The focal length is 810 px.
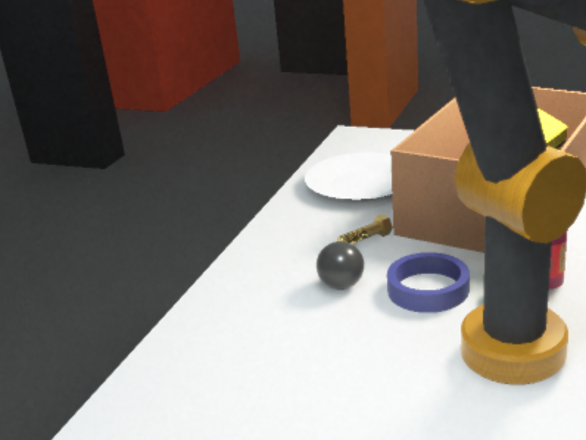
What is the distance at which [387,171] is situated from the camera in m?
1.236

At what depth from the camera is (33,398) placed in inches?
74.88

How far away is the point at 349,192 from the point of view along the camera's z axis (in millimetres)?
1188

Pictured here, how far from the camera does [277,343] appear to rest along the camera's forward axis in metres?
0.874

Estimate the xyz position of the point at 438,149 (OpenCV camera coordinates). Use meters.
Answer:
(0.205, -0.100, 1.136)

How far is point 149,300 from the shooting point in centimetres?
222.6

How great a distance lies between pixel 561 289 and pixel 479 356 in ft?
0.643

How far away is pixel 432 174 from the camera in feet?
3.261

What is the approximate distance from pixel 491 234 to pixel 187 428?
1.094 ft

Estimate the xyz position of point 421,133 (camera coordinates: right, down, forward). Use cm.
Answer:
(17.2, -11.6, 107.6)

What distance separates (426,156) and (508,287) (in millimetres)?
284

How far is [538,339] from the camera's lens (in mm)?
773

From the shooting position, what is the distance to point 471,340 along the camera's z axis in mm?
783

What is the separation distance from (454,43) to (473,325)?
1.024ft
